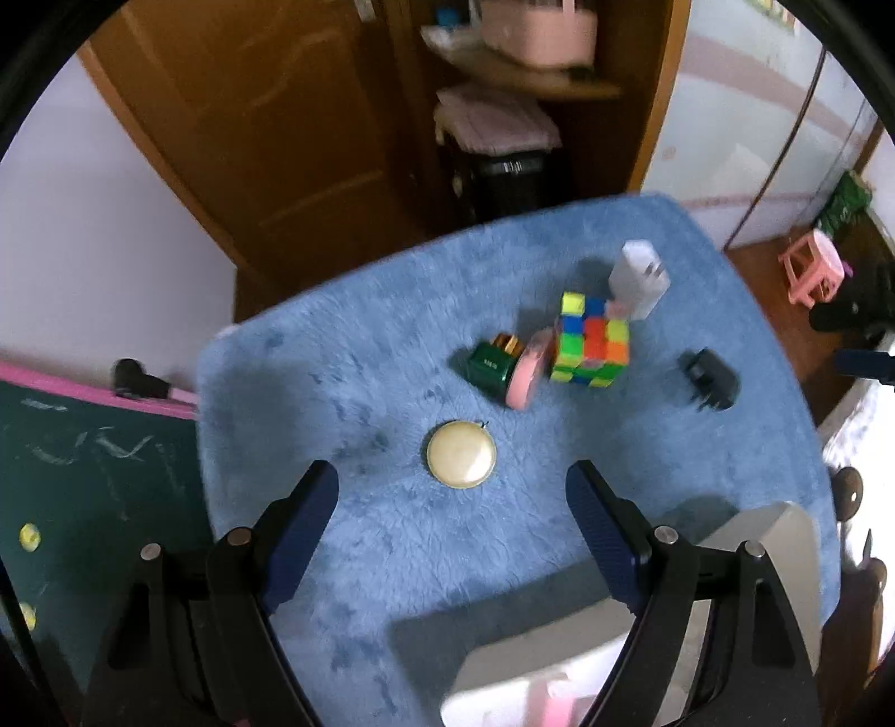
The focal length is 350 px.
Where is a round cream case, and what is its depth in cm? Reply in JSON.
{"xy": [462, 456], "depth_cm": 25.0}
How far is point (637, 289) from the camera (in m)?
0.258
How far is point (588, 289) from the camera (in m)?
0.304
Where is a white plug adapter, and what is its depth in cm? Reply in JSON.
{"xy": [638, 277], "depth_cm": 25.0}
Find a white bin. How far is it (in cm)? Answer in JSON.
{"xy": [560, 660], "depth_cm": 13.8}
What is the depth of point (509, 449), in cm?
26.2
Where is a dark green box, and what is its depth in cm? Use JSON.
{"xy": [493, 364], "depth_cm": 25.2}
